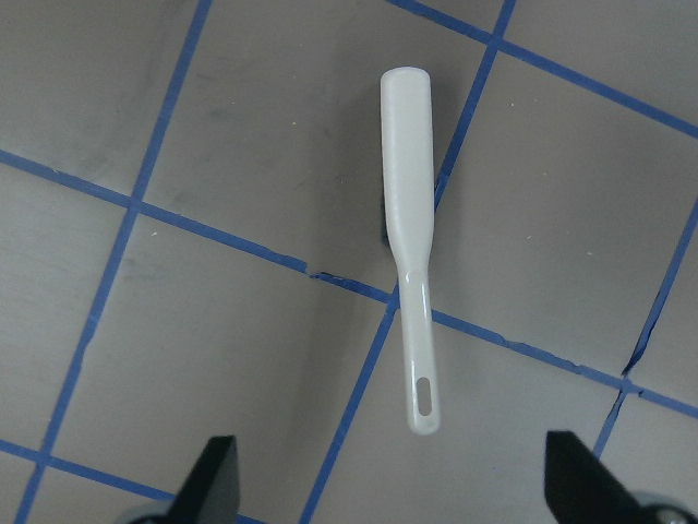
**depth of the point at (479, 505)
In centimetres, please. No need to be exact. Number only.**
48

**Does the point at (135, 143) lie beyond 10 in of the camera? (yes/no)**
yes

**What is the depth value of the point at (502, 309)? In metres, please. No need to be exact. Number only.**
0.46

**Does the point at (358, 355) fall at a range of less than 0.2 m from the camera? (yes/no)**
no

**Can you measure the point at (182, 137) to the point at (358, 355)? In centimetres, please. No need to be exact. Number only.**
24

